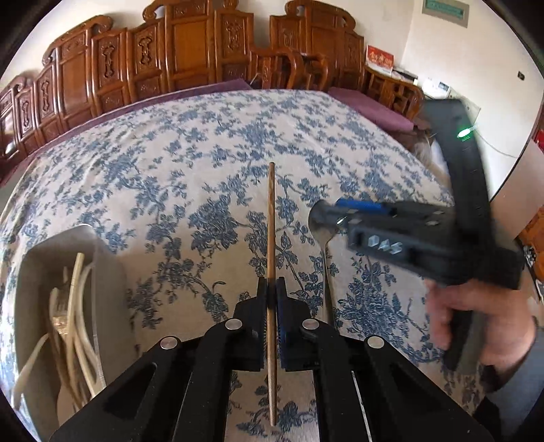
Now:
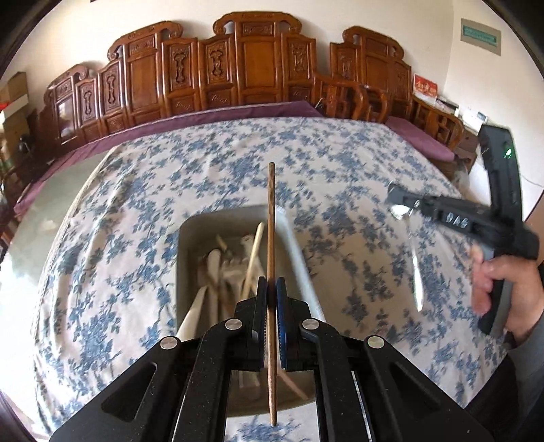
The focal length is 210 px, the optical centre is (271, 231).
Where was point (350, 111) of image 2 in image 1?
[285, 81]
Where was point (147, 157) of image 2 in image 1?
[50, 169]
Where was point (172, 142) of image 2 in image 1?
[73, 147]
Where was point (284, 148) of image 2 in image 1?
[176, 131]
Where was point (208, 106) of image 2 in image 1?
[138, 97]
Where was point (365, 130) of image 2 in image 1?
[295, 97]
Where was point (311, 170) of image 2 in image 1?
[199, 152]
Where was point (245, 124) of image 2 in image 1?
[149, 111]
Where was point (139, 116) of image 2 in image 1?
[72, 119]
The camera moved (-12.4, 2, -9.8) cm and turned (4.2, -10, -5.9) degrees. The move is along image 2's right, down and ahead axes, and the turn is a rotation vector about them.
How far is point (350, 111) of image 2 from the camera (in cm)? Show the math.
In image 1: (285, 81)
Lens distortion: too large to triangulate
Estimated depth ≈ 77.5 cm
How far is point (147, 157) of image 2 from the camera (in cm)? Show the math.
In image 1: (50, 169)
Lens distortion: too large to triangulate
Estimated depth ≈ 44.1 cm
